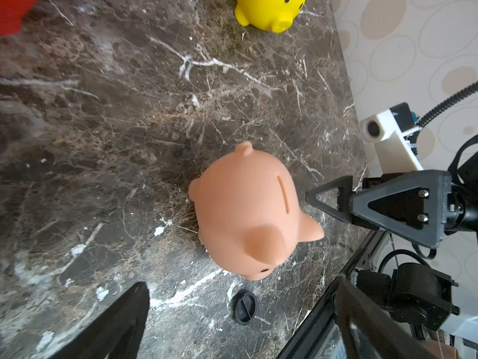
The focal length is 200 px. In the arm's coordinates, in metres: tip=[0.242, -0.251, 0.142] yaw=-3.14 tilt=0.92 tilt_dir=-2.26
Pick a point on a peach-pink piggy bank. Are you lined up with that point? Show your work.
Peach-pink piggy bank: at (253, 222)
Spot straight below the gripper: (153, 256)
Gap right in the picture ≈ 0.045 m
Gap up in the picture ≈ 0.030 m
Picture right, in the arm's axes = (cos(yaw), sin(yaw)) = (cos(-3.14), sin(-3.14)) = (-1.000, -0.002)
Picture up, in the arm's axes = (-sin(yaw), cos(yaw)) = (0.002, -1.000)
Move = gap right × picture right + gap up × picture up = 0.045 × (-1.000, -0.002) + 0.030 × (0.002, -1.000) = (-0.045, -0.030) m
New position = tip + move = (0.242, -0.251) + (-0.045, -0.030) = (0.197, -0.281) m
Length of the move = √((-0.045)² + (-0.030)²) = 0.054 m
Lined up (within 0.02 m)? 0.054 ≥ 0.02, so no
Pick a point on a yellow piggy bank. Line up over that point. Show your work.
Yellow piggy bank: at (269, 14)
Spot straight below the gripper: (153, 256)
Gap right in the picture ≈ 0.116 m
Gap up in the picture ≈ 0.300 m
Picture right, in the arm's axes = (cos(yaw), sin(yaw)) = (cos(-3.14), sin(-3.14)) = (-1.000, -0.002)
Picture up, in the arm's axes = (-sin(yaw), cos(yaw)) = (0.002, -1.000)
Move = gap right × picture right + gap up × picture up = 0.116 × (-1.000, -0.002) + 0.300 × (0.002, -1.000) = (-0.115, -0.300) m
New position = tip + move = (0.242, -0.251) + (-0.115, -0.300) = (0.127, -0.551) m
Length of the move = √((-0.115)² + (-0.300)²) = 0.321 m
Lined up before the move (within 0.02 m)? 0.321 ≥ 0.02, so no
